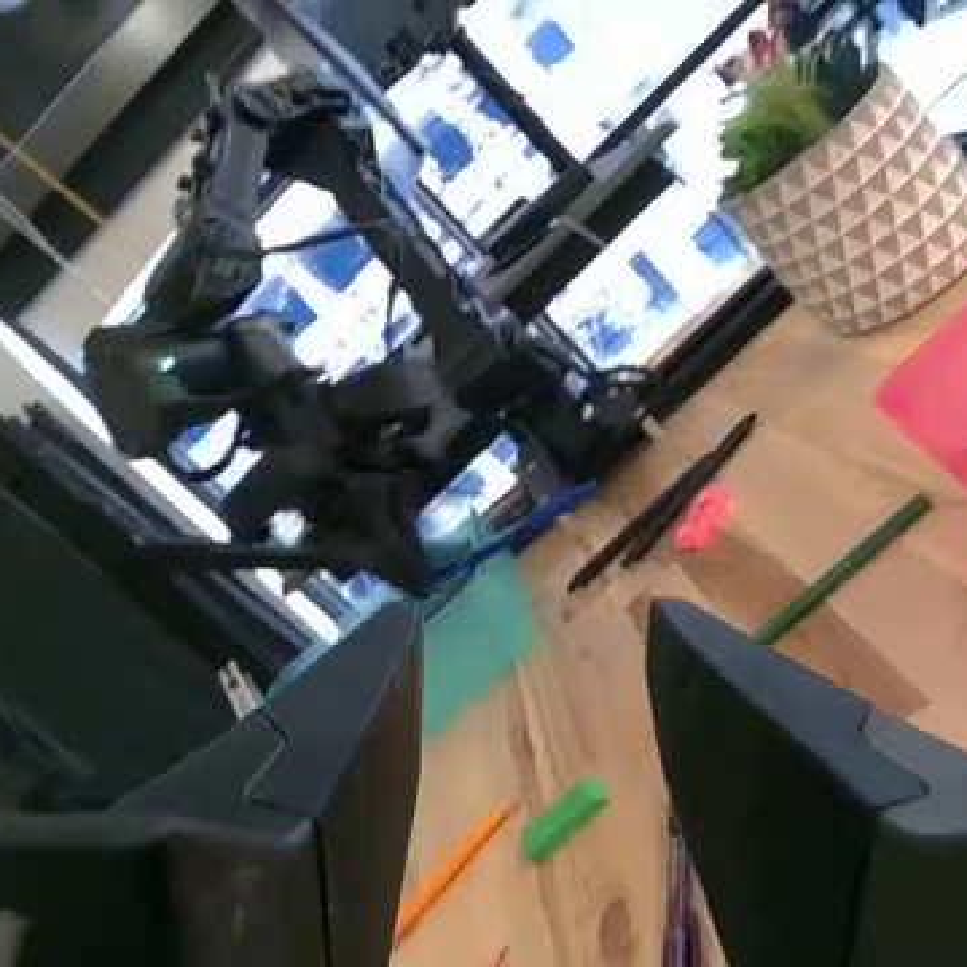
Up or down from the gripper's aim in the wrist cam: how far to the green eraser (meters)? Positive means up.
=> -0.239
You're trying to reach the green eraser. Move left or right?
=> right
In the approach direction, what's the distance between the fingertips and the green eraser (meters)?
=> 0.249
